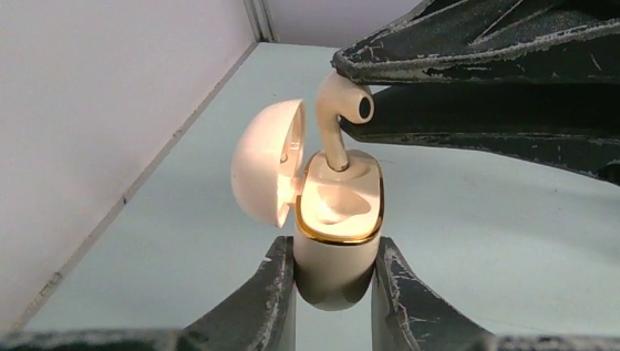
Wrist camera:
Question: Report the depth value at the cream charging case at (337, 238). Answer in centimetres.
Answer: approximately 11.4 centimetres

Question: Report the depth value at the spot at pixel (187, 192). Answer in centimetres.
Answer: approximately 65.1 centimetres

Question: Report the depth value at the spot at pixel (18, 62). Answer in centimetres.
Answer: approximately 53.1 centimetres

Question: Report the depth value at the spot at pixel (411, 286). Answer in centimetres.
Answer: approximately 9.8 centimetres

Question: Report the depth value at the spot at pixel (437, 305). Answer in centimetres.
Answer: approximately 8.6 centimetres

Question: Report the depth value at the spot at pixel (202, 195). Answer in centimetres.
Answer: approximately 64.0 centimetres

